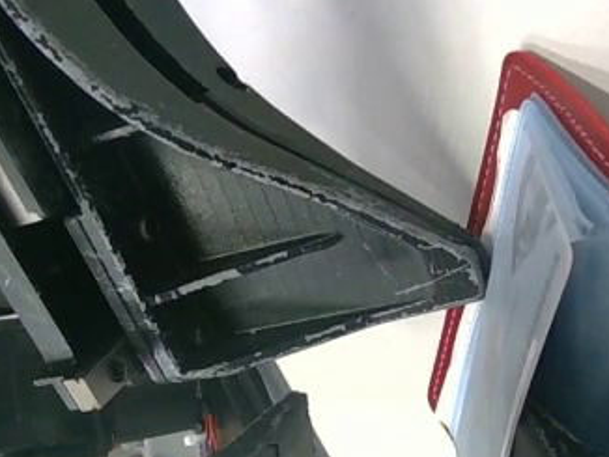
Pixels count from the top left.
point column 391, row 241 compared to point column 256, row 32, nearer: point column 391, row 241
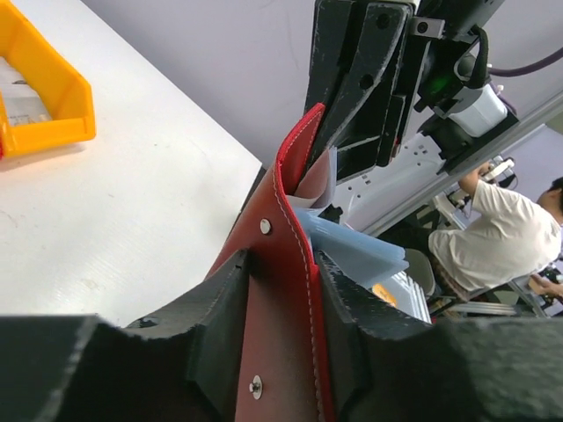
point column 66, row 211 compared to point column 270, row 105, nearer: point column 66, row 211
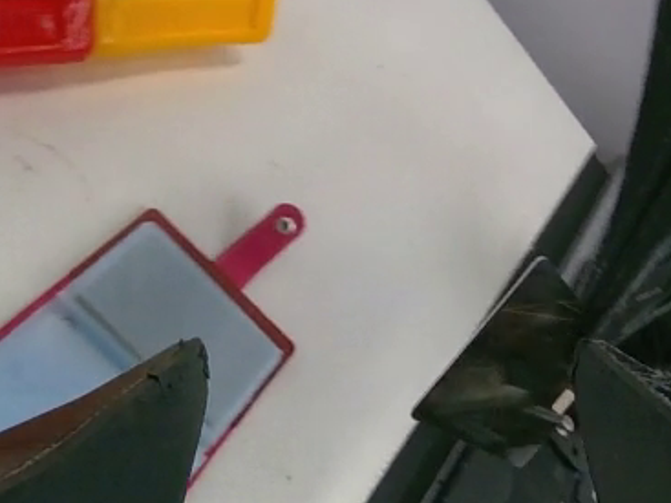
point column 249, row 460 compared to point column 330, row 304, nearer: point column 249, row 460
